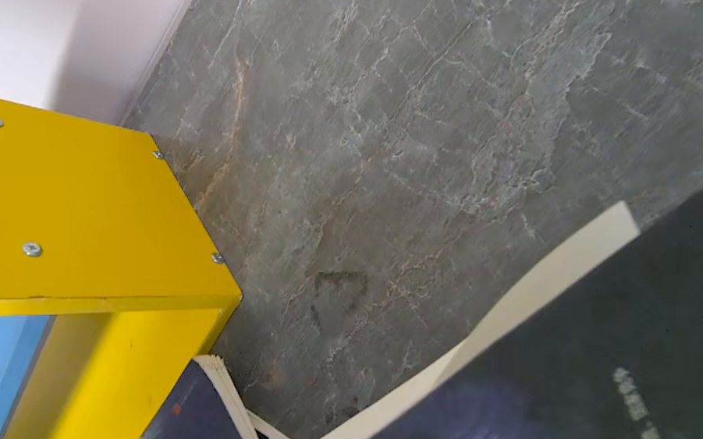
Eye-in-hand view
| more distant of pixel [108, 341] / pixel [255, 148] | pixel [108, 341] |
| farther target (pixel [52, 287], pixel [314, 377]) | pixel [314, 377] |
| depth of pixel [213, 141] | 41.0 centimetres |
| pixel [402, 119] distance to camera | 30.2 centimetres |
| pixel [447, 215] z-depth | 27.9 centimetres |
